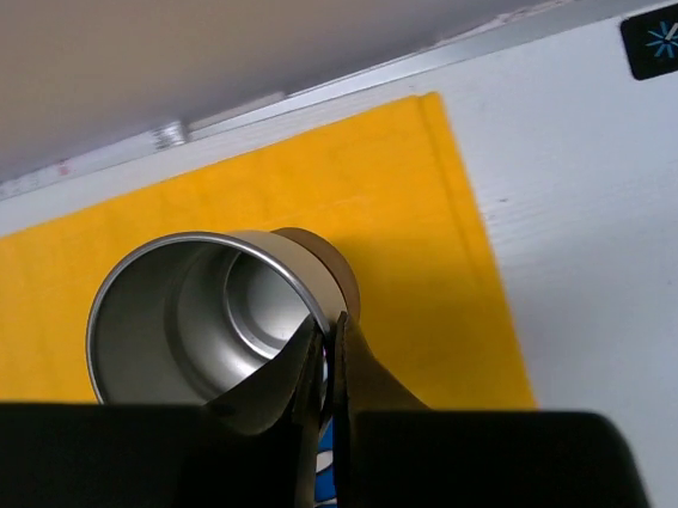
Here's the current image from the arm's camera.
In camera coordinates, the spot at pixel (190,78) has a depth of 10.4 in.
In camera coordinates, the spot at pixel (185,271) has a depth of 6.6 in.
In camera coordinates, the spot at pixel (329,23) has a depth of 9.8 in.
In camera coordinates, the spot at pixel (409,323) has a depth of 10.1 in.
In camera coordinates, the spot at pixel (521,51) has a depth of 10.0 in.
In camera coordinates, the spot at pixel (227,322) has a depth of 7.3 in.
